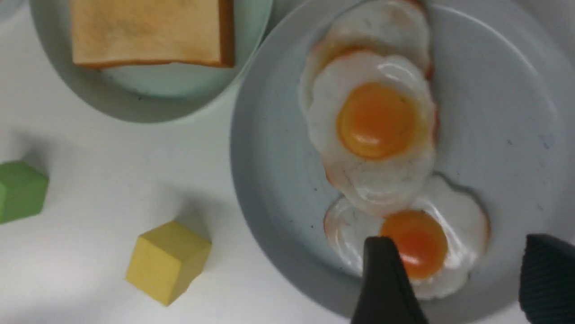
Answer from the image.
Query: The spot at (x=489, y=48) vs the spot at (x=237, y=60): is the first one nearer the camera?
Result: Yes.
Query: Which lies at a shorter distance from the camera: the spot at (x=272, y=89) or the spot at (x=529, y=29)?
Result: The spot at (x=529, y=29).
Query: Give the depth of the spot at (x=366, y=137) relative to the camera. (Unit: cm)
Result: 21.7 centimetres.
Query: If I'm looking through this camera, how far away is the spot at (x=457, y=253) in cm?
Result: 22.4 centimetres.
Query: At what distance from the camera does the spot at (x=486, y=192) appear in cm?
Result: 22.1 centimetres.
